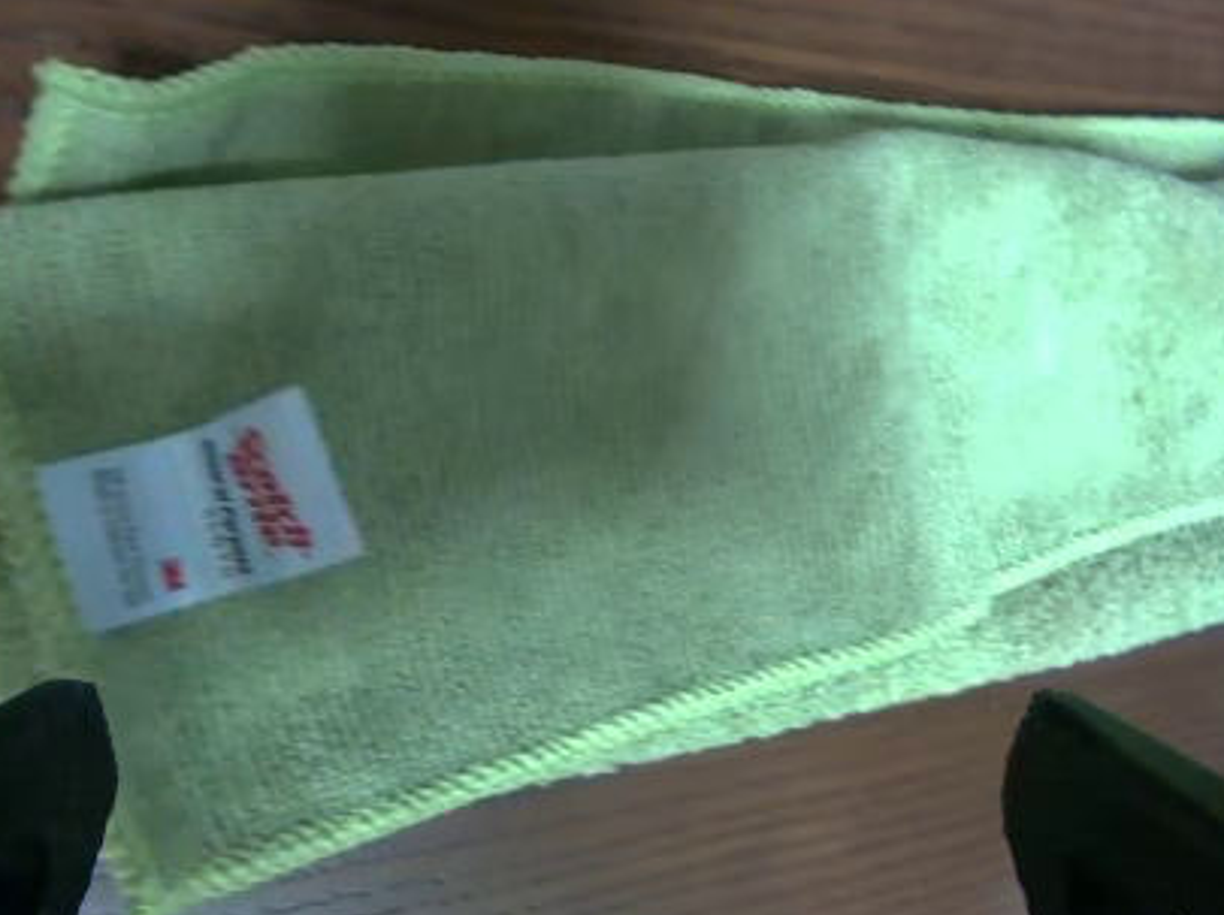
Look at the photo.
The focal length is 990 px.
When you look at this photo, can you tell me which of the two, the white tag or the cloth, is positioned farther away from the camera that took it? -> the cloth
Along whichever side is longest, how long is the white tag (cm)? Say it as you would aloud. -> three centimetres
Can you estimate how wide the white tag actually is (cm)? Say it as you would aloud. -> two centimetres
